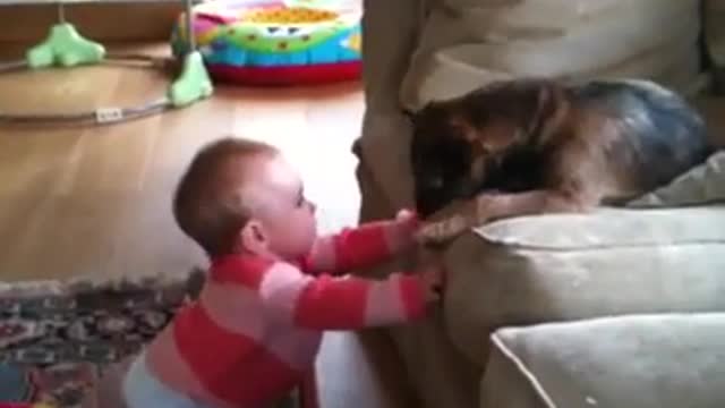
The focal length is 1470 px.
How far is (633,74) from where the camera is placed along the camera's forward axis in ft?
7.35

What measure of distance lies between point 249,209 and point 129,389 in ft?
1.04

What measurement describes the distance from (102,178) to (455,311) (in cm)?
203

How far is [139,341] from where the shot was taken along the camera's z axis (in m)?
2.55

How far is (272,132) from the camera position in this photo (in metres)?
3.77

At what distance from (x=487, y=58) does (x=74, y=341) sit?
2.94 ft

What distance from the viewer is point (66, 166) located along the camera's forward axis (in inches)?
139

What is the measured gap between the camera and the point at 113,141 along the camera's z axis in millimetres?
3719

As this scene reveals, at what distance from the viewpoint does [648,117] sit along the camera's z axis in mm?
1902

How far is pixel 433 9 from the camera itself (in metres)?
2.35

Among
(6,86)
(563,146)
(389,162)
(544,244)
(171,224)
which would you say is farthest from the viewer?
(6,86)

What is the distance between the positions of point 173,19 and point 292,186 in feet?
9.12

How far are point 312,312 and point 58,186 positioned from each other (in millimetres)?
1666

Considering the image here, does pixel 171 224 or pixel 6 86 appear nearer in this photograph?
pixel 171 224

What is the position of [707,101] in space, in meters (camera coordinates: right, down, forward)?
(0.53, -0.16, 2.27)

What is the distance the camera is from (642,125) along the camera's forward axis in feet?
6.20

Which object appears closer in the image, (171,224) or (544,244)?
(544,244)

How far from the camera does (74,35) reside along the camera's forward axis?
4387 mm

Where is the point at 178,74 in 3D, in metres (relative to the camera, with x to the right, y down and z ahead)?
(-0.53, -0.37, 4.23)

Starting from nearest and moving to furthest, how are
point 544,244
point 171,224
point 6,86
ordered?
point 544,244, point 171,224, point 6,86

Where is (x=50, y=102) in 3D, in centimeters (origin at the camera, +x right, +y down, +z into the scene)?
(-86, -28, 404)

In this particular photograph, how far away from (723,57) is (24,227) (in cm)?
153

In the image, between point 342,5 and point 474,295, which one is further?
point 342,5
